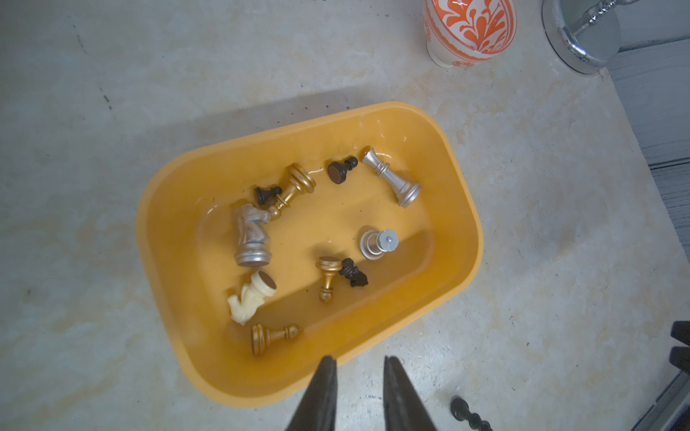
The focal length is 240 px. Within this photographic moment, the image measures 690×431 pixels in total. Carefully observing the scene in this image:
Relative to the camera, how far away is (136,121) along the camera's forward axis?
0.210m

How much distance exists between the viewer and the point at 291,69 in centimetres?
25.7

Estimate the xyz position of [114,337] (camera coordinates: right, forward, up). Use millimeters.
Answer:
(-182, 185, -81)

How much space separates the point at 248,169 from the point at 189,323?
114 mm

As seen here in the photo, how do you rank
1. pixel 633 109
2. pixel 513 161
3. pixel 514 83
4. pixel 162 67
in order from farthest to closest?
pixel 633 109 > pixel 514 83 > pixel 513 161 > pixel 162 67

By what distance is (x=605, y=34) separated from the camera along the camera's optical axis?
1.275 feet

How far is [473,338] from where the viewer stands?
0.885 ft

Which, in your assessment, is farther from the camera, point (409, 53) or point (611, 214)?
point (611, 214)

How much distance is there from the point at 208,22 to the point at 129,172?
0.519 ft

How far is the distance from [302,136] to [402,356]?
0.713 feet

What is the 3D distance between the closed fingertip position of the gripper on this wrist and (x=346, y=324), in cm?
12.0

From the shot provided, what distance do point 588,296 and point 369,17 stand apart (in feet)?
1.471

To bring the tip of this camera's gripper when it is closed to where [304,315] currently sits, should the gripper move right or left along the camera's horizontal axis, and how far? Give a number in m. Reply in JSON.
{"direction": "left", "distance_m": 0.043}

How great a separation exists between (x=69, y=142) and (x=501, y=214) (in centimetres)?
43.7

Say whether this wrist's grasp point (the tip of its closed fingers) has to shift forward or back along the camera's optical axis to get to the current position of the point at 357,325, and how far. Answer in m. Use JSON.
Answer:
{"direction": "forward", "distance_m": 0.107}

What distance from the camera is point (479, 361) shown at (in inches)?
10.53

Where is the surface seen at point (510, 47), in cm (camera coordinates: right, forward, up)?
(23.5, 35.7, 24.6)

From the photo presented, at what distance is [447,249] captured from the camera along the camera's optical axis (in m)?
0.243

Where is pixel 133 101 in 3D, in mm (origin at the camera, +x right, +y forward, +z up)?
(-191, 212, 102)

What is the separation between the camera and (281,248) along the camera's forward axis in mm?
225

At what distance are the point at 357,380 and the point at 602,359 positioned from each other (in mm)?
342

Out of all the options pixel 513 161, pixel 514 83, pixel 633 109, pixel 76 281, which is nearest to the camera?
pixel 76 281

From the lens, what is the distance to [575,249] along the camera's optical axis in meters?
0.334

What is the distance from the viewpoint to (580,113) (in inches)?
15.01

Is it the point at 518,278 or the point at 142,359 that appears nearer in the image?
the point at 142,359

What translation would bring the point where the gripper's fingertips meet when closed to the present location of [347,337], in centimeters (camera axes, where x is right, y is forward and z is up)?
(-0.3, 9.4, -3.3)

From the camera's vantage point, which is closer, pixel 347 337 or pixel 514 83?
pixel 347 337
